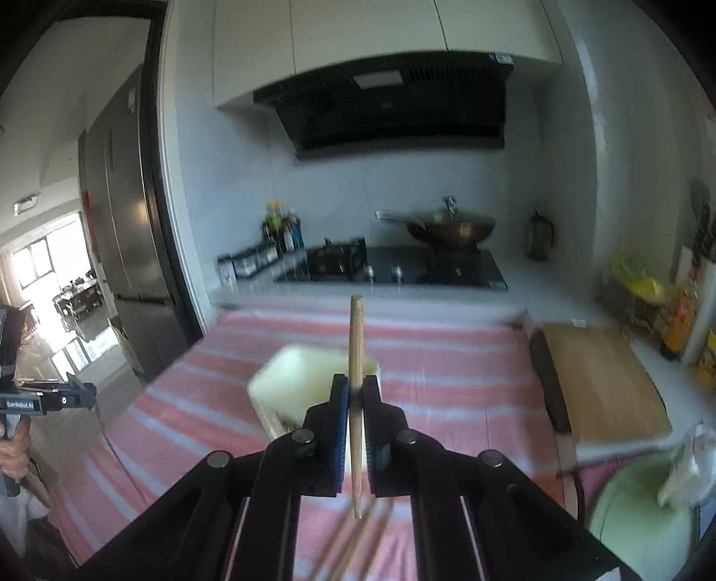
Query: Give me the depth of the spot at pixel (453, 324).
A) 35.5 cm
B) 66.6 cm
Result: B
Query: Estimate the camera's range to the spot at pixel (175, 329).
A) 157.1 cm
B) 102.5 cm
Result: B
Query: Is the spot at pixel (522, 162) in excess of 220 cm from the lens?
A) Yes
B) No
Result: B
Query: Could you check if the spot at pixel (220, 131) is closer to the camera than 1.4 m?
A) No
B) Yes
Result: B
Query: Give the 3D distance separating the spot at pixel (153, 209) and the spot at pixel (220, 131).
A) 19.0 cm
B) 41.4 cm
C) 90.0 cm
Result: B
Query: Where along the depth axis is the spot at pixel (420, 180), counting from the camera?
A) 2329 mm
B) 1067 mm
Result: B
